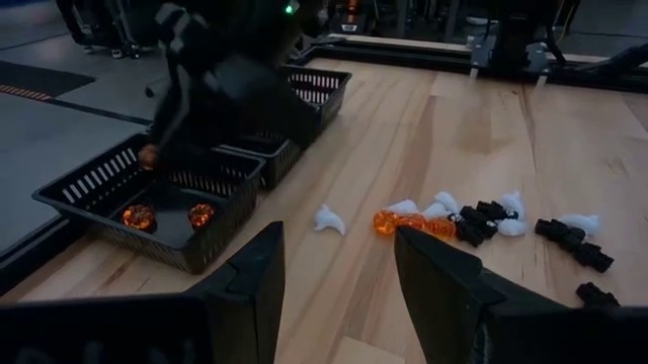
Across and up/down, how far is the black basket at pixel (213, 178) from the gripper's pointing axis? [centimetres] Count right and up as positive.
-12.3, -4.9
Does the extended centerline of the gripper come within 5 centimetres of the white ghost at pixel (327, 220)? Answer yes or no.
no
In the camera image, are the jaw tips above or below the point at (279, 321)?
above
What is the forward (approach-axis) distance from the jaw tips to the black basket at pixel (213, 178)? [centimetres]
20.9
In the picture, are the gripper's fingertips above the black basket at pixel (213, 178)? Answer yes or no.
no
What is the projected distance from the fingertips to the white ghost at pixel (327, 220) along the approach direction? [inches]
6.5
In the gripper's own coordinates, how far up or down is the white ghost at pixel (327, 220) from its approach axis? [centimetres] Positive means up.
-7.3
